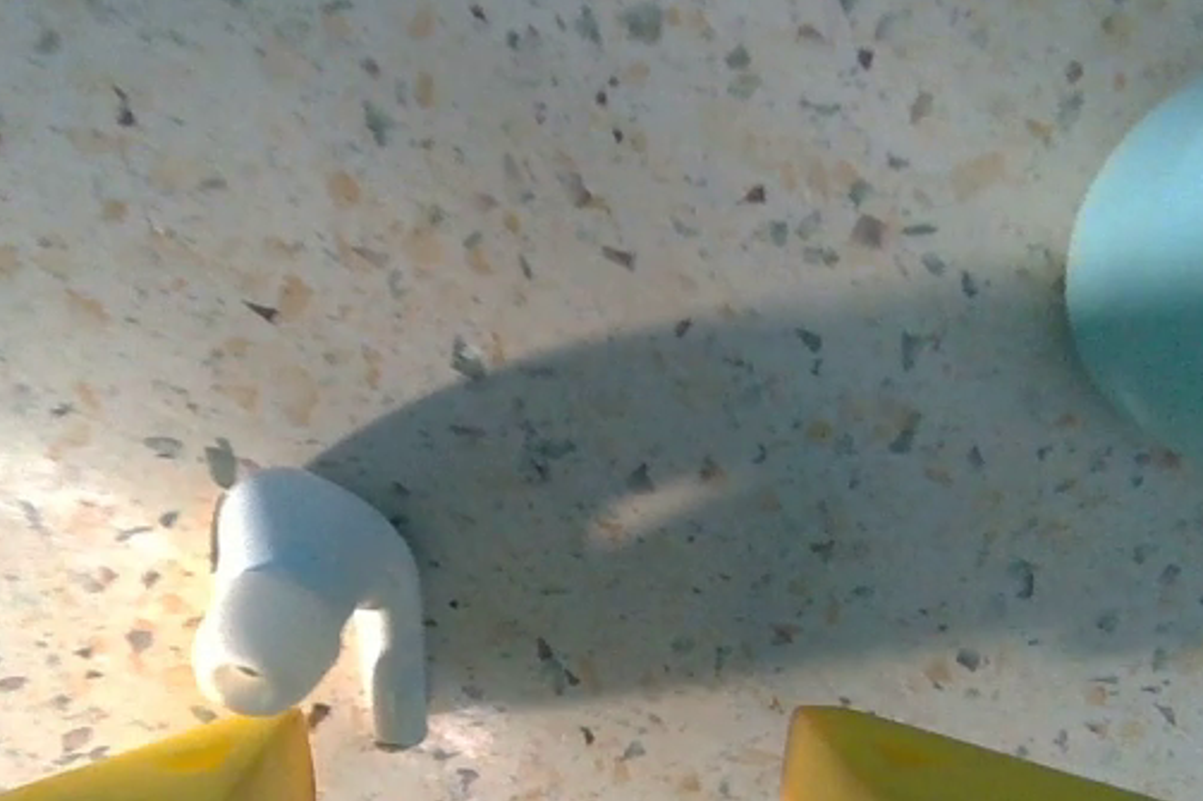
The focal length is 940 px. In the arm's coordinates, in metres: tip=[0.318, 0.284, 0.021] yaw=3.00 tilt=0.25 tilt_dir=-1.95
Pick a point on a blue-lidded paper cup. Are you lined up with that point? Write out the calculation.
Blue-lidded paper cup: pixel (1182, 257)
Going straight down, the gripper lands at: (543, 711)
Error right in the image ≈ 0.049 m
Error up in the image ≈ 0.049 m
Image right, in the arm's axes = (cos(yaw), sin(yaw)) = (cos(3.00), sin(3.00)) = (-0.990, 0.141)
Image up, in the arm's axes = (-sin(yaw), cos(yaw)) = (-0.141, -0.990)
Move = error right · image right + error up · image up = 0.049 · (-0.990, 0.141) + 0.049 · (-0.141, -0.990) = (-0.055, -0.042) m
Target = tip + move = (0.318, 0.284) + (-0.055, -0.042) = (0.263, 0.242) m
Distance to move = √((-0.055)² + (-0.042)²) = 0.069 m
Lined up (within 0.02 m)? 0.069 ≥ 0.02, so no
